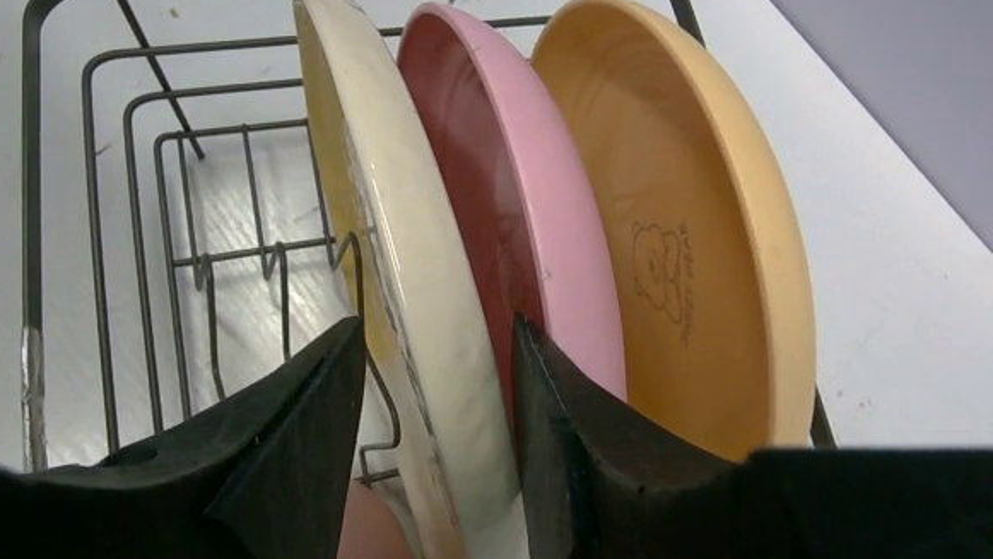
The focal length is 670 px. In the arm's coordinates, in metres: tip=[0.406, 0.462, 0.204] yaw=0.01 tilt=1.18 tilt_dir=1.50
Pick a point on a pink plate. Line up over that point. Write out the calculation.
Pink plate: at (520, 194)
Spot straight below the gripper: (435, 334)
Error right in the image ≈ 0.015 m
Error up in the image ≈ 0.027 m
Image right, in the arm's axes = (cos(yaw), sin(yaw)) = (cos(0.01), sin(0.01)) = (1.000, 0.010)
Image up, in the arm's axes = (-sin(yaw), cos(yaw)) = (-0.010, 1.000)
Move = error right × image right + error up × image up = 0.015 × (1.000, 0.010) + 0.027 × (-0.010, 1.000) = (0.015, 0.027) m
Goal = tip + move = (0.406, 0.462) + (0.015, 0.027) = (0.421, 0.489) m
Length of the move = √(0.015² + 0.027²) = 0.031 m
Already lined up (within 0.02 m)? 0.031 ≥ 0.02, so no
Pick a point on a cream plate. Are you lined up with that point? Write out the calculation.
Cream plate: at (429, 341)
Spot straight below the gripper: (435, 334)
Error right in the image ≈ -0.004 m
Error up in the image ≈ -0.006 m
Image right, in the arm's axes = (cos(yaw), sin(yaw)) = (cos(0.01), sin(0.01)) = (1.000, 0.010)
Image up, in the arm's axes = (-sin(yaw), cos(yaw)) = (-0.010, 1.000)
Move = error right × image right + error up × image up = -0.004 × (1.000, 0.010) + (-0.006) × (-0.010, 1.000) = (-0.004, -0.006) m
Goal = tip + move = (0.406, 0.462) + (-0.004, -0.006) = (0.402, 0.456) m
Length of the move = √((-0.004)² + (-0.006)²) = 0.007 m
Lined up (within 0.02 m)? 0.007 < 0.02, so yes
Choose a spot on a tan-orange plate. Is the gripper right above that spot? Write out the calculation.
Tan-orange plate: at (694, 202)
Spot straight below the gripper: (435, 334)
Error right in the image ≈ 0.090 m
Error up in the image ≈ 0.052 m
Image right, in the arm's axes = (cos(yaw), sin(yaw)) = (cos(0.01), sin(0.01)) = (1.000, 0.010)
Image up, in the arm's axes = (-sin(yaw), cos(yaw)) = (-0.010, 1.000)
Move = error right × image right + error up × image up = 0.090 × (1.000, 0.010) + 0.052 × (-0.010, 1.000) = (0.089, 0.053) m
Goal = tip + move = (0.406, 0.462) + (0.089, 0.053) = (0.495, 0.515) m
Length of the move = √(0.089² + 0.053²) = 0.104 m
Lined up (within 0.02 m)? 0.104 ≥ 0.02, so no
